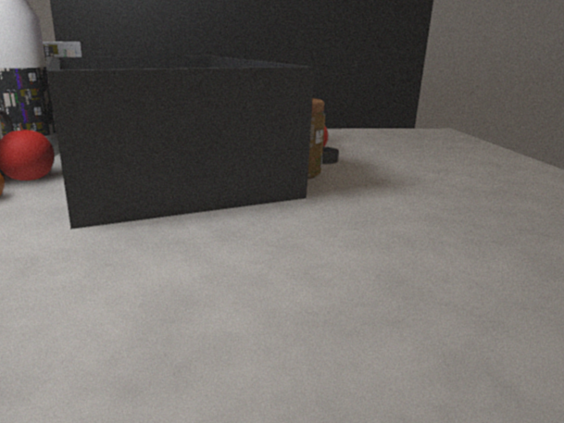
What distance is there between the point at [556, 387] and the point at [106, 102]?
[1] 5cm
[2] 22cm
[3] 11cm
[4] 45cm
4
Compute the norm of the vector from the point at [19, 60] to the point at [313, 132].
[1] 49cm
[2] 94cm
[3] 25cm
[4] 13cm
1
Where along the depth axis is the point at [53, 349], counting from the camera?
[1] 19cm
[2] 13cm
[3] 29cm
3
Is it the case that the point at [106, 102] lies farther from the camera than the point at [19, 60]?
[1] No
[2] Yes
1
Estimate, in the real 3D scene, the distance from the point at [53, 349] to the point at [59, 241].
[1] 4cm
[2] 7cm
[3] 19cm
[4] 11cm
3
